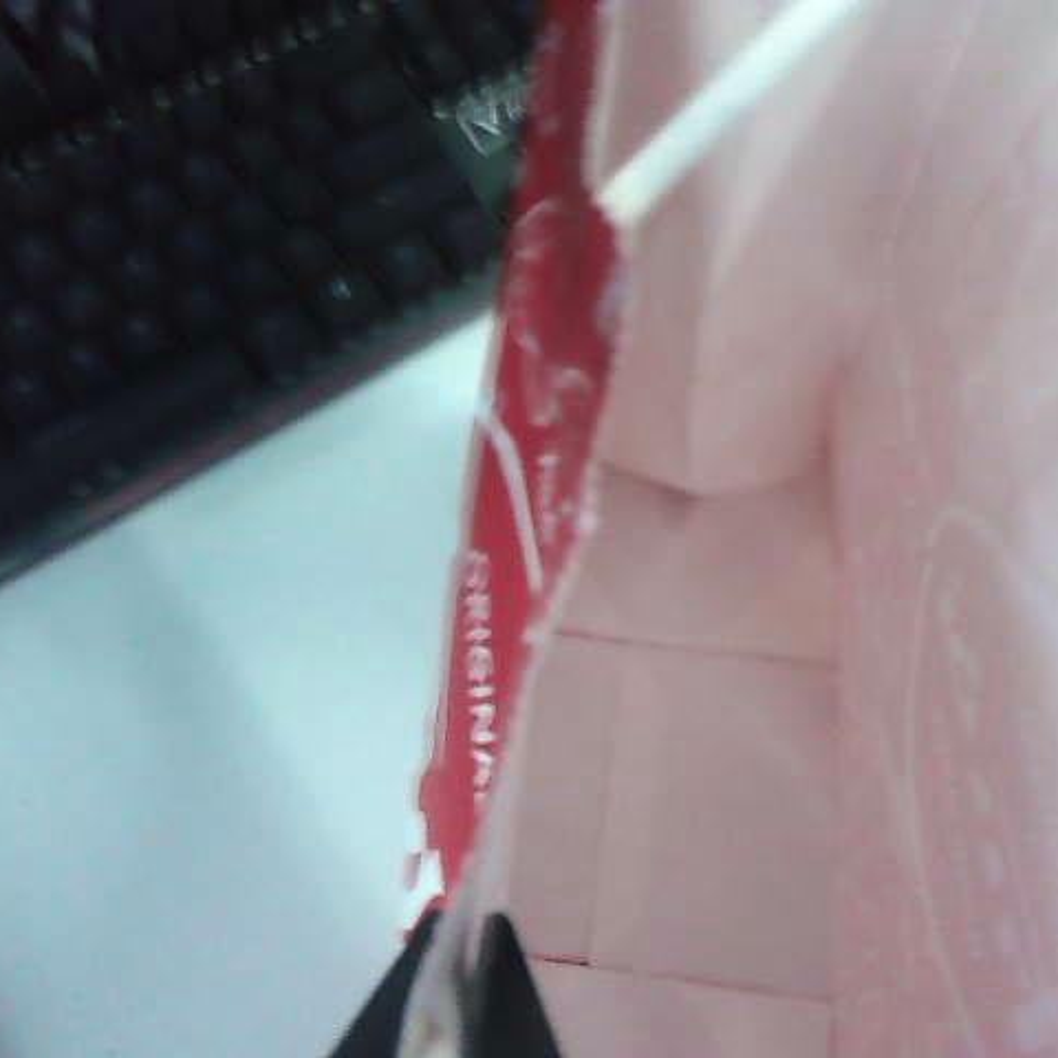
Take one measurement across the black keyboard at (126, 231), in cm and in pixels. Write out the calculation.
Real size ≈ 14.8 cm
Edges: (31, 61), (243, 440)
Size in pixels = sqrt((243 - 31)^2 + (440 - 61)^2) = 434 px
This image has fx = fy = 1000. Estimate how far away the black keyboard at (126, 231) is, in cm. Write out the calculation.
Distance = focal length * real size / size in pixels = 1000 * 14.8 / 434 = 34.1 cm
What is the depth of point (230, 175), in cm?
34.0
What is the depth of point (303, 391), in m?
0.333
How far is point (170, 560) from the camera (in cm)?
33.4
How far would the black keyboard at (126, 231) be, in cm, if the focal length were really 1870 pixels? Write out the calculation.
Distance = focal length * real size / size in pixels = 1870 * 14.8 / 434 = 63.8 cm
